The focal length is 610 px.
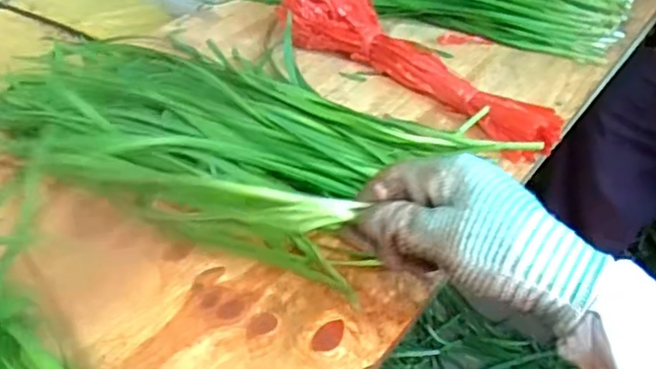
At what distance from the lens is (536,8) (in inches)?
27.22

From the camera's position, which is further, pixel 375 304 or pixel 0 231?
pixel 0 231

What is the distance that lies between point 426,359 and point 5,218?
2.644 ft

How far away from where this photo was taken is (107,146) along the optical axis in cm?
46.5

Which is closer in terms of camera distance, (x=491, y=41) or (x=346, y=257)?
(x=346, y=257)

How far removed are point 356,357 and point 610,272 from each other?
0.543 feet

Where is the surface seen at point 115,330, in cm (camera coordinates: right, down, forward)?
(-13.4, 9.4, 40.0)

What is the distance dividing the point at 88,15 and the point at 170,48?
705 millimetres

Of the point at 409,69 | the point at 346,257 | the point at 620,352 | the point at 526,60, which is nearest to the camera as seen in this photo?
the point at 620,352

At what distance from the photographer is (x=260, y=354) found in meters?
0.383

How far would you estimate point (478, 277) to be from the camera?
294 mm

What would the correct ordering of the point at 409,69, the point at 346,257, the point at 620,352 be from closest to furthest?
the point at 620,352, the point at 346,257, the point at 409,69

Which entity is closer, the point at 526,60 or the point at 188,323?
the point at 188,323

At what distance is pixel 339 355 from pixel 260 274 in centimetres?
8.8

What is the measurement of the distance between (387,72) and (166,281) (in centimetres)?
33.0

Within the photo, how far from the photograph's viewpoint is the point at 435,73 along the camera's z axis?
593 mm

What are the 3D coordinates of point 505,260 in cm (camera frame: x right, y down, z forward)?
(8.6, 3.7, 28.8)

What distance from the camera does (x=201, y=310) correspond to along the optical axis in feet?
1.341

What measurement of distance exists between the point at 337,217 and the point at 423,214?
50 millimetres

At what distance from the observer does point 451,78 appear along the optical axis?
1.918ft

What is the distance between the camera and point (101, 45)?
2.223 feet

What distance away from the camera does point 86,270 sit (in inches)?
17.40

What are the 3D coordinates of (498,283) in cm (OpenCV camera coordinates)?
(8.4, 4.8, 29.1)
